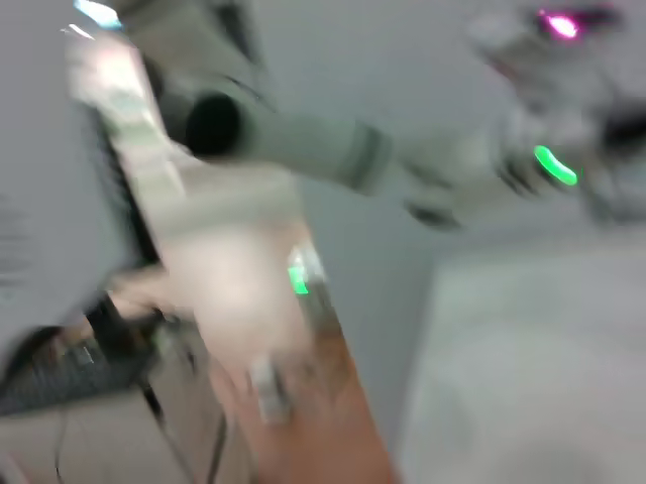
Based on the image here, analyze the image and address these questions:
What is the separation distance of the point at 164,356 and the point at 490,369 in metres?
0.96

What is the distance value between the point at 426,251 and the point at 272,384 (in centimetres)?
128.9

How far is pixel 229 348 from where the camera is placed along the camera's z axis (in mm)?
2363

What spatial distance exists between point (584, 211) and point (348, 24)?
1.186ft

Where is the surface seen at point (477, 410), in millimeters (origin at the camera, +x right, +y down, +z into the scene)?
(113, 128, 471)

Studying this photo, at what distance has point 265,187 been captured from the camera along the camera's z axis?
440.0cm

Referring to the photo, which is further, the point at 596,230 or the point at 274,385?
the point at 274,385

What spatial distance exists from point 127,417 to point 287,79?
77.7 cm

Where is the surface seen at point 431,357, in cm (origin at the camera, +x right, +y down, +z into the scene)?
(9.1, 10.2, 55.1)

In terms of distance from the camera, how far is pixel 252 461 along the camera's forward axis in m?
1.67

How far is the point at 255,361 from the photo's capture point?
2.21 meters

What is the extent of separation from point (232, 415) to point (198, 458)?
27.9 centimetres

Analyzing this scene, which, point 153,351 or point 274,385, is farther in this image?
point 274,385

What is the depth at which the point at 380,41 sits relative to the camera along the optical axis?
0.71 m

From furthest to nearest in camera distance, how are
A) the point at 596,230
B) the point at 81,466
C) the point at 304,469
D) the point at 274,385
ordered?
the point at 274,385 > the point at 304,469 > the point at 81,466 > the point at 596,230

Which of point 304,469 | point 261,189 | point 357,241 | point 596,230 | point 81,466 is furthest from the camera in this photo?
point 261,189

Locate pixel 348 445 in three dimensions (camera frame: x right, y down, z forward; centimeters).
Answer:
(5.0, 53.4, 162.8)

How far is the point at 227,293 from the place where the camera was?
2868 mm

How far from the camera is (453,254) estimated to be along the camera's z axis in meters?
0.73

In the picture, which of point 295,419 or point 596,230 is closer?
point 596,230

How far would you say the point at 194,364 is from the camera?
1.47 metres

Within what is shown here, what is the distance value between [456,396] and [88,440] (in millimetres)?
982

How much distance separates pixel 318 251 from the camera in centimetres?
87.1
